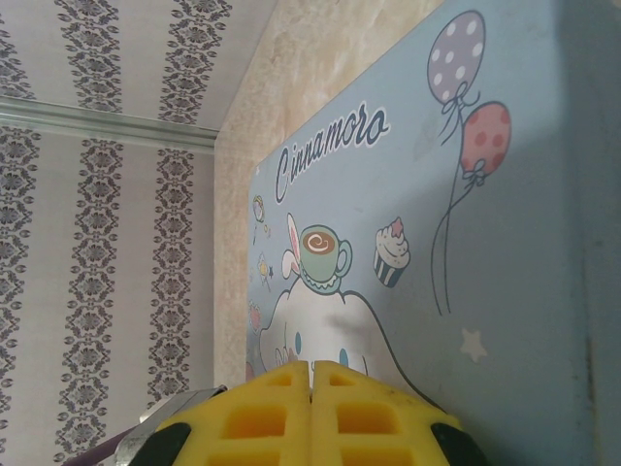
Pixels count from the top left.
Input: how far is it point column 314, row 262 to point column 245, row 119
In cm, please. Round it. Write numbers in words.
Output: forty-five centimetres
Input: how far is it point column 93, row 444 to point column 37, row 277
In cm, please. Round it. Write numbers in words.
Output: twenty-nine centimetres
Input: how far is it point column 108, row 91 to point column 502, row 226
In cm, please. Round it. Write numbers in words.
Output: seventy-four centimetres
Input: Given point column 513, row 95 and point column 37, row 277, return the one farther from the camera.
Output: point column 37, row 277
Input: the depth at point column 245, row 119, in cm? Round it. Write numbers in words.
Output: fifty-four centimetres
Input: Find the distance between point column 93, row 444 and the camera. In cm, please. Round it. Write numbers in words.
Output: sixty-two centimetres
